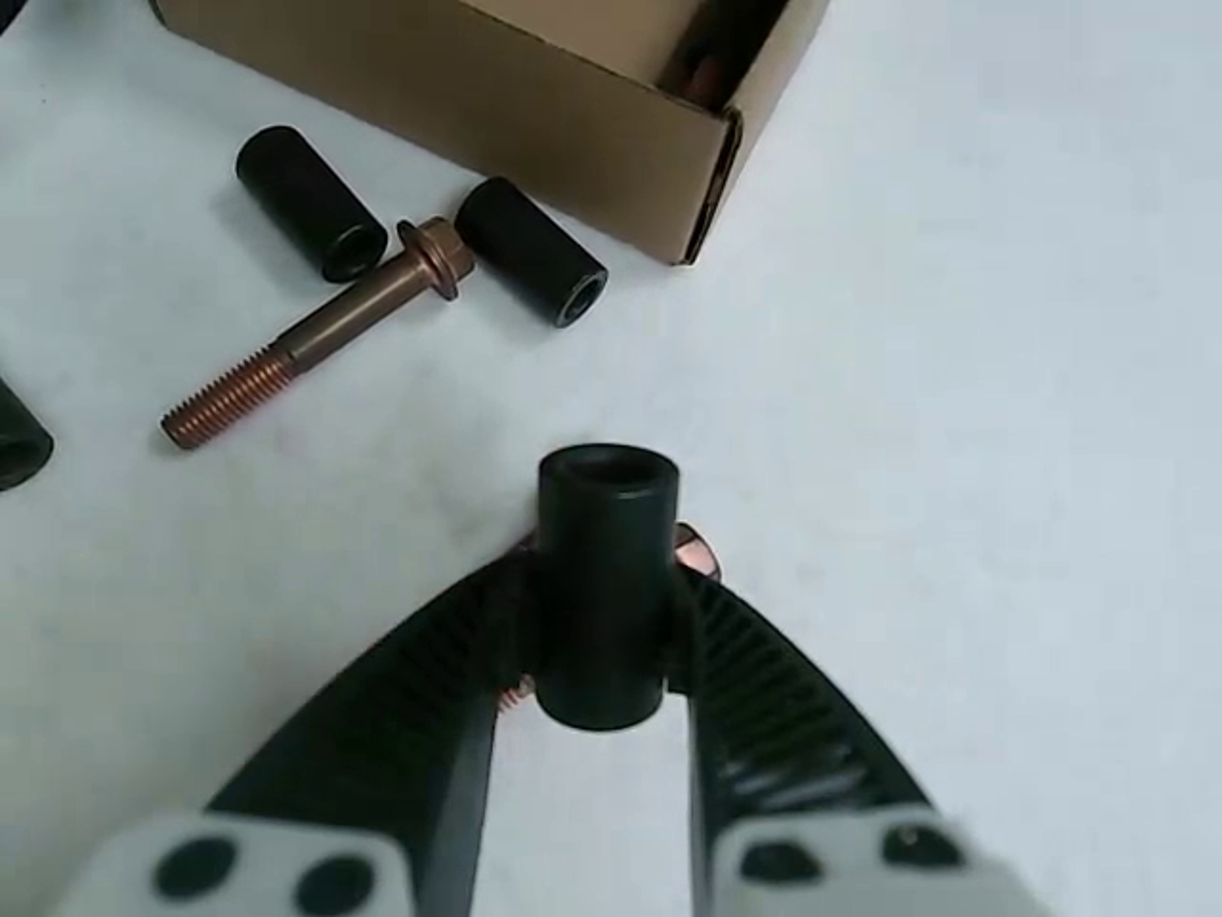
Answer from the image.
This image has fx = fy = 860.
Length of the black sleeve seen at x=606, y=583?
4.5 centimetres

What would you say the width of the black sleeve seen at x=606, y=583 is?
2.0 centimetres

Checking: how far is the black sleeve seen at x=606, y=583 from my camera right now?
12.6 centimetres

